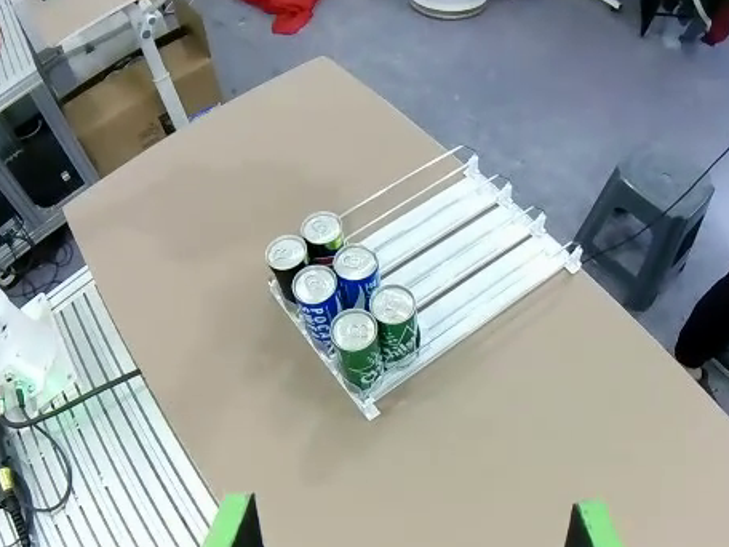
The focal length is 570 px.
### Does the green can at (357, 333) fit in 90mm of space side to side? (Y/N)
Y

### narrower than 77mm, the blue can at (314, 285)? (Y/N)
Y

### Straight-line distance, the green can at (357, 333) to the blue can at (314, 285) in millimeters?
81mm

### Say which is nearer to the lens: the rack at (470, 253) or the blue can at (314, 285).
the blue can

